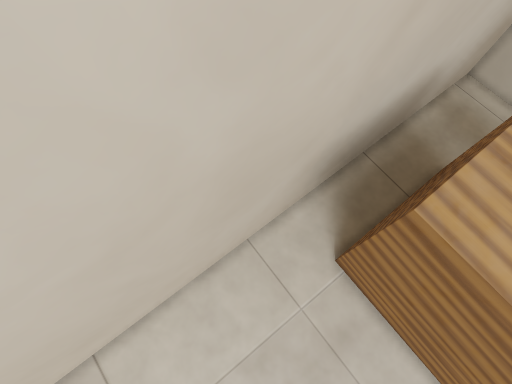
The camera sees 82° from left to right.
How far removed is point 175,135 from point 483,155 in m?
0.593

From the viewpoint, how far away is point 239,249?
3.465ft

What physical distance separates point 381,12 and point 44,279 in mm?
614

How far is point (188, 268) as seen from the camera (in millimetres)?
860

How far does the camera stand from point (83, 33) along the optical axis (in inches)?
7.92

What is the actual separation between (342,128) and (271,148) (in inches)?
11.51

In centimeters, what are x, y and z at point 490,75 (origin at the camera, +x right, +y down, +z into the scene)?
(104.4, -51.9, 131.9)

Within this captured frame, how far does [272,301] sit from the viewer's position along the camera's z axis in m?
0.991

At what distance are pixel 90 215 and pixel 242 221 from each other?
510 mm

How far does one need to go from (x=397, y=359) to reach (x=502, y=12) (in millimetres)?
1125

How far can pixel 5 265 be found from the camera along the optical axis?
0.333 metres

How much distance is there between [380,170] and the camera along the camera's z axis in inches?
46.76

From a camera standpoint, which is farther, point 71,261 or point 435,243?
point 435,243

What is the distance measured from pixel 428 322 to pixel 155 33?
0.852 m

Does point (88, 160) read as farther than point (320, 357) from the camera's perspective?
No

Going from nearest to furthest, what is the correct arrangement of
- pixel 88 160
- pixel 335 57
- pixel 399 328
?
pixel 88 160, pixel 335 57, pixel 399 328

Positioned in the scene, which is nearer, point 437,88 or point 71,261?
point 71,261

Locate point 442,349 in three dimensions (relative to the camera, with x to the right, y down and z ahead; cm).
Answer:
(48.2, 40.7, 76.6)

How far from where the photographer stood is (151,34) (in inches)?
9.17

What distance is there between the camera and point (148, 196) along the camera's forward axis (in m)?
0.415

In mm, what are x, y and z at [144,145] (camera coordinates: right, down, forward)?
(-123, -52, 328)

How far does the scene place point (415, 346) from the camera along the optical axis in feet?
2.949

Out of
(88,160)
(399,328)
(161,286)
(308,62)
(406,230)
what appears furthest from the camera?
(399,328)
